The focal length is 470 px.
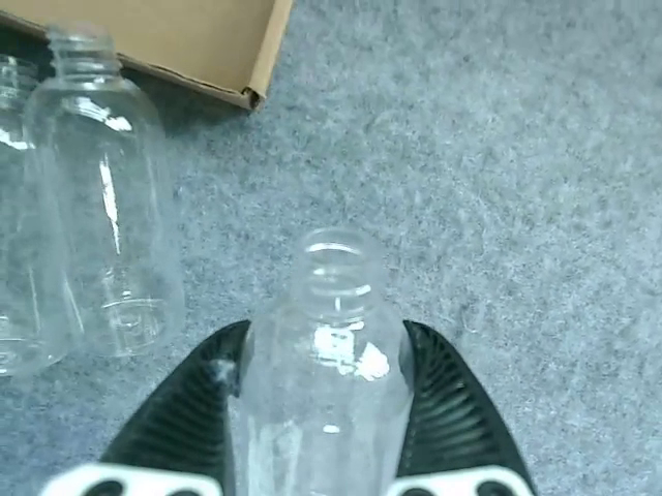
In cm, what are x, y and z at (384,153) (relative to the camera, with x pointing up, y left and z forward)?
(4.4, -1.9, 21.3)

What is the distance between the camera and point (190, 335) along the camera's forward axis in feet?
0.68

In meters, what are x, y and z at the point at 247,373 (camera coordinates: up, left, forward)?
(-0.030, 0.023, 0.112)

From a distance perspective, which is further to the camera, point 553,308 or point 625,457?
point 625,457

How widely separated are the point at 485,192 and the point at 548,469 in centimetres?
15.6

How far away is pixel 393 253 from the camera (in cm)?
22.0

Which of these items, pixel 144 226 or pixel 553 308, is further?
pixel 553 308

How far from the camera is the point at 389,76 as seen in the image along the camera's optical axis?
209mm

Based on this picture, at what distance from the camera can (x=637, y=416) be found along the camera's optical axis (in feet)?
0.86

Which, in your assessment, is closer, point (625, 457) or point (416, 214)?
point (416, 214)

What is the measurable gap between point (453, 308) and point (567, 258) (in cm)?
6.5

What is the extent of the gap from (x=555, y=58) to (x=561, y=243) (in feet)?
0.29

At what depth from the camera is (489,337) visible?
23.6 cm

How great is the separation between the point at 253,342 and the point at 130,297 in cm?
10.8

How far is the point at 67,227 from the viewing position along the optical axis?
0.19m

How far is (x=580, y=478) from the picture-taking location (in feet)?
0.85

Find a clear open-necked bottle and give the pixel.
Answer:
(330, 310)

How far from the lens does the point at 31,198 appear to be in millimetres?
189
